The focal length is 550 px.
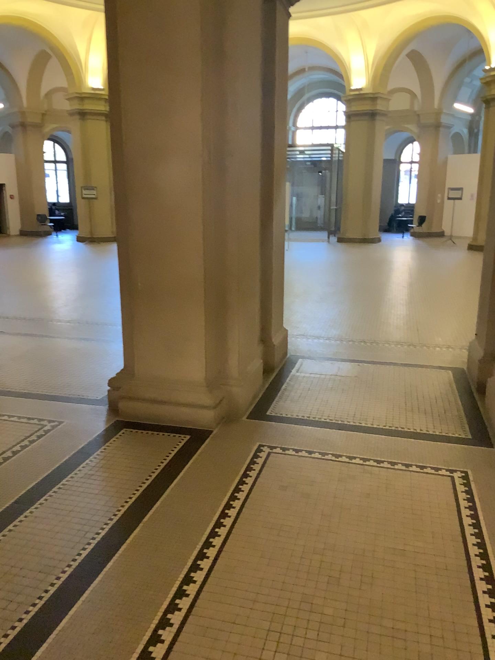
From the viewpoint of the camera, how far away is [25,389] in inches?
172

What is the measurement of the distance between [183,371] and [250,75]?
2055mm

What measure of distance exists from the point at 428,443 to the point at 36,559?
2.36 metres

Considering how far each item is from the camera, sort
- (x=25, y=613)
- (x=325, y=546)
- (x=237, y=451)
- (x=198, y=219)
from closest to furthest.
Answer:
1. (x=25, y=613)
2. (x=325, y=546)
3. (x=237, y=451)
4. (x=198, y=219)

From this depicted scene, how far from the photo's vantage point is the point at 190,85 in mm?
3352

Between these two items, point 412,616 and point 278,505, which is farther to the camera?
point 278,505

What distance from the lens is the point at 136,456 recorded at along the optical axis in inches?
129

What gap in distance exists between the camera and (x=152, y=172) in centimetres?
350

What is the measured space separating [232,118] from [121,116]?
0.73 metres

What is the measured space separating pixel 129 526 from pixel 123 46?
2.80m

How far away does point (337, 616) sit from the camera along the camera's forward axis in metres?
2.03

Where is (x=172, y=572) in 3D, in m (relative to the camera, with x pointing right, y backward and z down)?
(-0.30, -2.26, 1.03)

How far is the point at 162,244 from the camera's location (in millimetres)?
3590

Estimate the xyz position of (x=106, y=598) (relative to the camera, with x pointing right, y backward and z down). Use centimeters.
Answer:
(-54, -212, 107)

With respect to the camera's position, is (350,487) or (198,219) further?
(198,219)

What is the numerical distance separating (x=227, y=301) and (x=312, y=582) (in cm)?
212

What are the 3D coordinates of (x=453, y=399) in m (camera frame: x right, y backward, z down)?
(1.58, -4.17, 0.59)

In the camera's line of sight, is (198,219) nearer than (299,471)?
No

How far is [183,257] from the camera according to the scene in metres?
3.59

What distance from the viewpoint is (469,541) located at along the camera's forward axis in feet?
8.07

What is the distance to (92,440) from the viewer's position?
3473mm

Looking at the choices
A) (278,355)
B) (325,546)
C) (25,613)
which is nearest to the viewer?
(25,613)

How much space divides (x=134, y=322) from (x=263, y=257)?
3.45 ft
